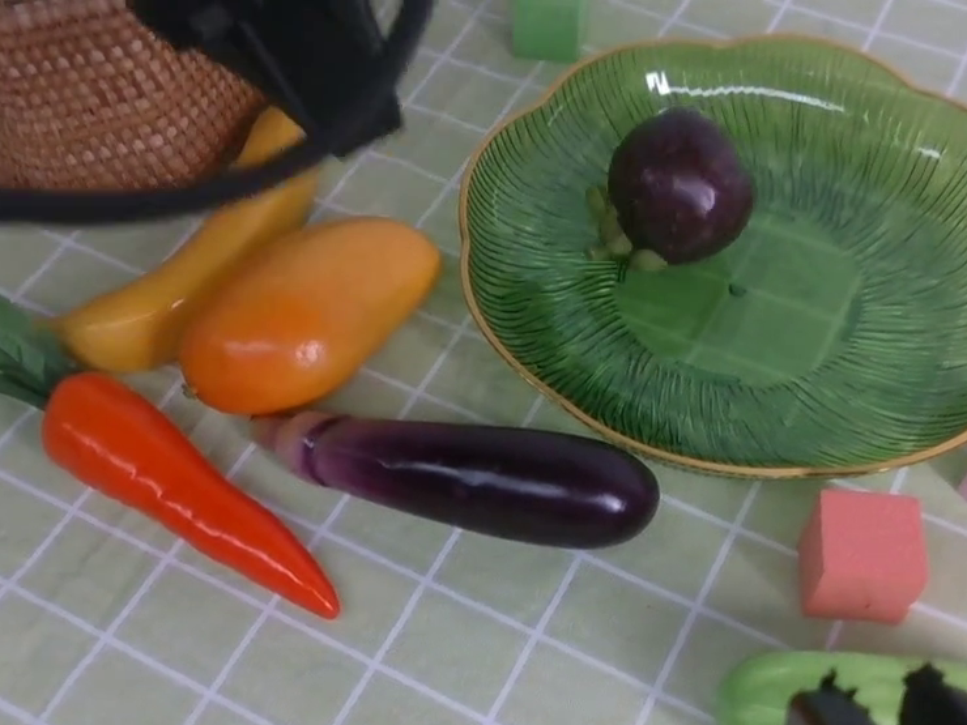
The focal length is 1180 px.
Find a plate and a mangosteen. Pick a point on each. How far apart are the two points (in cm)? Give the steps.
Plate: pixel (921, 340), depth ≈ 51.4 cm
Mangosteen: pixel (680, 182), depth ≈ 48.3 cm
Offset across the image ≈ 12.7 cm
Depth offset = 51.4 − 48.3 = 3.1 cm
Total distance = √(offset across the image² + depth offset²) = √(12.7² + 3.1²) = 13.1 cm
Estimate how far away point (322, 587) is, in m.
0.450
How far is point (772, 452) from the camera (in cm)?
48.1
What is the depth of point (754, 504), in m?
0.475
